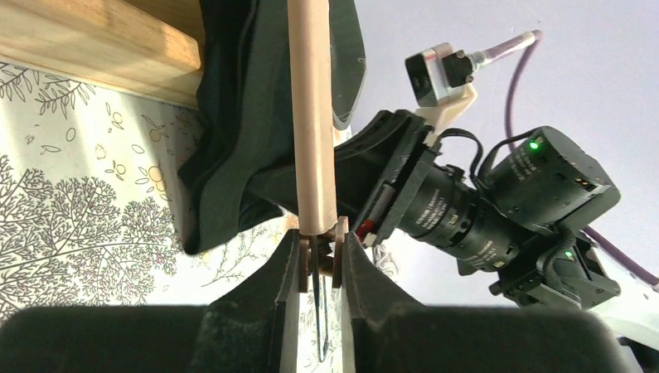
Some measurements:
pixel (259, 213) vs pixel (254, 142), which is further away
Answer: Pixel (259, 213), by depth.
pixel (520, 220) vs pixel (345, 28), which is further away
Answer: Pixel (345, 28), by depth.
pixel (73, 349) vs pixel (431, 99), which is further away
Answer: Pixel (431, 99), by depth.
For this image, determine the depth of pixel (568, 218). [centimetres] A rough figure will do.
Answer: Approximately 24 cm.
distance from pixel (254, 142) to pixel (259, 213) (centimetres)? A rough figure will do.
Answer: ~6 cm
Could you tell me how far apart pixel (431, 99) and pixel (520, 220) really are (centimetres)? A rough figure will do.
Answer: The distance is about 10 cm.
